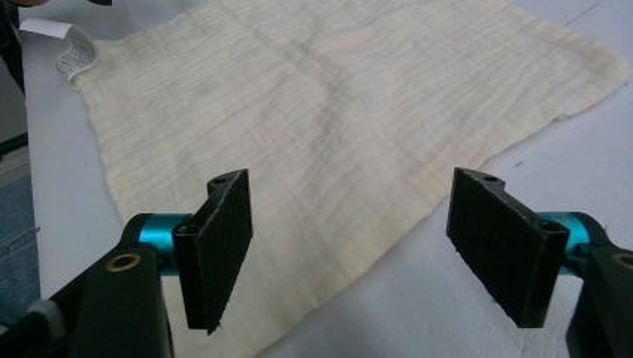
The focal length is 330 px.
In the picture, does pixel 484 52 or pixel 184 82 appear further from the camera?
pixel 184 82

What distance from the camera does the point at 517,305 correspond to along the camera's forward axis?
0.240ft

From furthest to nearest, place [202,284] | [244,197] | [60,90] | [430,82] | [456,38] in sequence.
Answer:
[60,90] > [456,38] > [430,82] > [244,197] > [202,284]

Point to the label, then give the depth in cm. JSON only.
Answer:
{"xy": [70, 51], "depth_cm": 26.6}

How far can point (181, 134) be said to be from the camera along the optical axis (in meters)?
0.205

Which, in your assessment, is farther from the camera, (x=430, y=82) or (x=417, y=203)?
(x=430, y=82)

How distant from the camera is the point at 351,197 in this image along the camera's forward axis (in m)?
0.160

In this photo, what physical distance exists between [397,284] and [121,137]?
7.60 inches

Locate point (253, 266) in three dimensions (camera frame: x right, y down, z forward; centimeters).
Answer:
(-2.8, 4.0, 14.6)

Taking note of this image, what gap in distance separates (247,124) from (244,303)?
0.109 metres

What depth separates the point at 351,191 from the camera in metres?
0.162

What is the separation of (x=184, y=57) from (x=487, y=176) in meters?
0.248

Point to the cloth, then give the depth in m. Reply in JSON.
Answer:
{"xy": [314, 96], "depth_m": 0.209}

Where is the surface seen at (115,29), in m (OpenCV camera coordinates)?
(-0.192, -0.143, 0.309)

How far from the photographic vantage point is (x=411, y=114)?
18.7 centimetres

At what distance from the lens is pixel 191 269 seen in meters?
0.068

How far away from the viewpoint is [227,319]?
0.438 ft

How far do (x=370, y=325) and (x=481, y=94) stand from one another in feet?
0.477

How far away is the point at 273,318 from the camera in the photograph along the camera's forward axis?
0.131m
